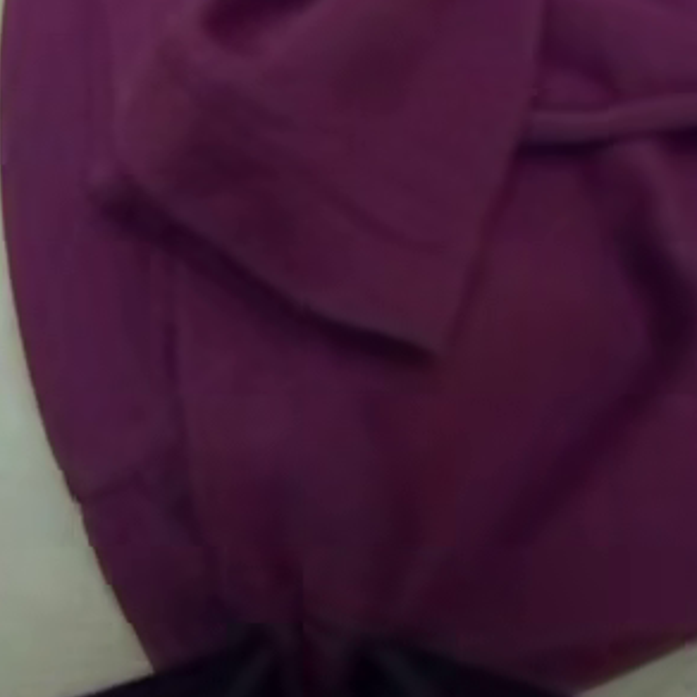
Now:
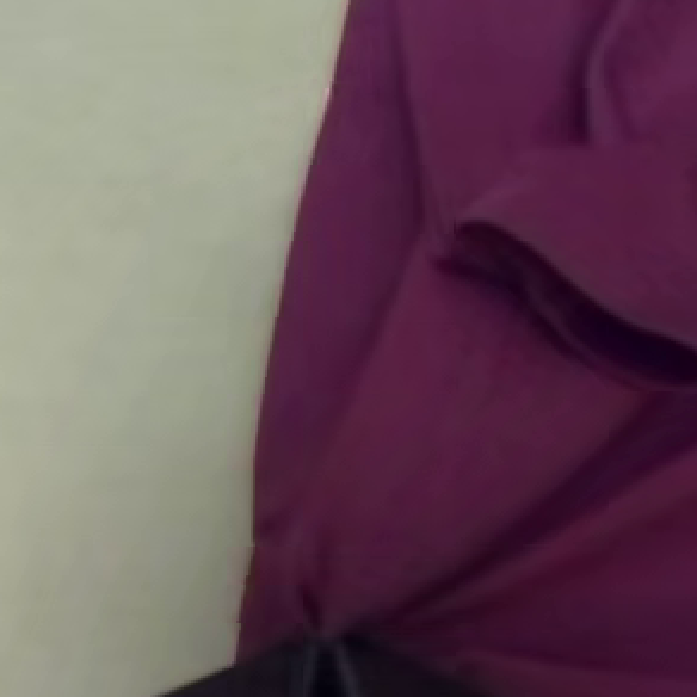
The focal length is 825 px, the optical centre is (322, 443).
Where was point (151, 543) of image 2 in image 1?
out of view
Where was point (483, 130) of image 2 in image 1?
out of view
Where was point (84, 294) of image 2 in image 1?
out of view
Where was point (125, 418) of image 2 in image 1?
out of view
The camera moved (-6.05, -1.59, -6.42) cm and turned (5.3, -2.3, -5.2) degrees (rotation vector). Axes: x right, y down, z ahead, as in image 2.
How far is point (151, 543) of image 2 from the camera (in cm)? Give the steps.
Match in image 1: out of view, so can't triangulate
Estimated depth ≈ 18.0 cm
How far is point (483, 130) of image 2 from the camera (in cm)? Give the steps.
Match in image 1: out of view, so can't triangulate
Estimated depth ≈ 20.0 cm
